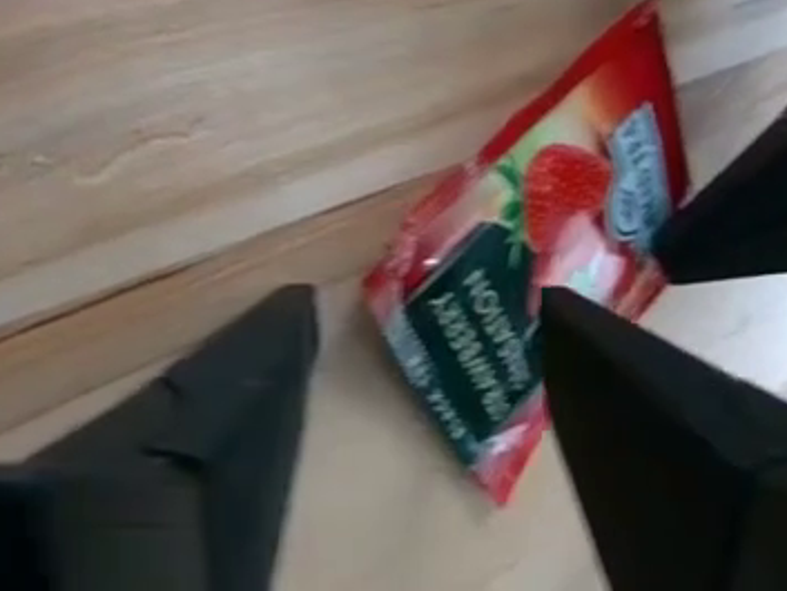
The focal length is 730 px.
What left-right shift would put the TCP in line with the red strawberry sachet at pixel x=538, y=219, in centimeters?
Right 1.8cm
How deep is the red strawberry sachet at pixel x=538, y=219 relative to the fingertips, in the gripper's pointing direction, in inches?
Roughly 0.6in
